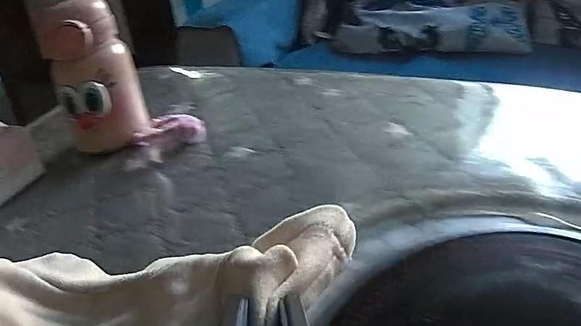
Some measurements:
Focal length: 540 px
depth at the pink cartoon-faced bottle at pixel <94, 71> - 48.0cm
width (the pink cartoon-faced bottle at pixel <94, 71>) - 7.9cm
